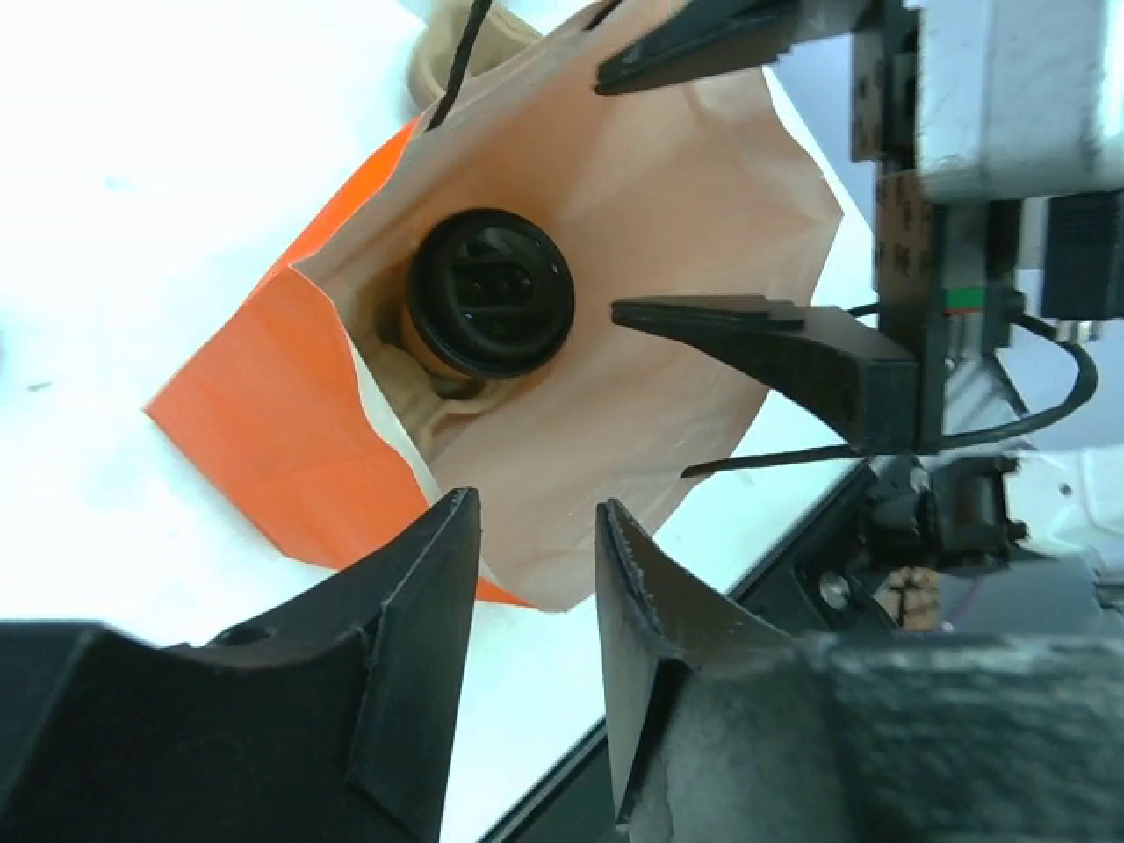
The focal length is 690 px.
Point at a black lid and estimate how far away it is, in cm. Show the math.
Position in the image: (489, 297)
Endpoints: (490, 209), (490, 378)
Span in pixels = 378 − 209 = 169 px
True span ≈ 8.4 cm
Depth = focal length × true span / span in pixels = 690 × 8.4 / 169 = 34.3 cm
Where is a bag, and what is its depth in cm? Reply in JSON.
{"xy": [677, 188], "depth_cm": 30.7}
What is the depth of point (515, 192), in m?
0.344
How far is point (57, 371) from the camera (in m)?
0.364
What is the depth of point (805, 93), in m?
0.754
